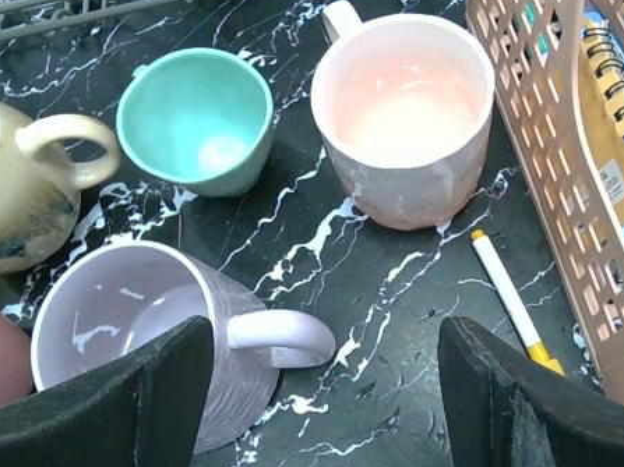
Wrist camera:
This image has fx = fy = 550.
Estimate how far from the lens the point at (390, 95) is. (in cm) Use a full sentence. The camera sees the point at (390, 95) at a depth of 29.9cm.
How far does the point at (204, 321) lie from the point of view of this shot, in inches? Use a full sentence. The camera sees the point at (204, 321) at a depth of 5.5in.
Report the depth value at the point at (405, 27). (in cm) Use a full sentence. The camera is separated from the point at (405, 27) by 27.9cm.
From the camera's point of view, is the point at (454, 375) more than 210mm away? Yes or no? no
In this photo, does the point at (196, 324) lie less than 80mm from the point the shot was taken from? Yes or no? no
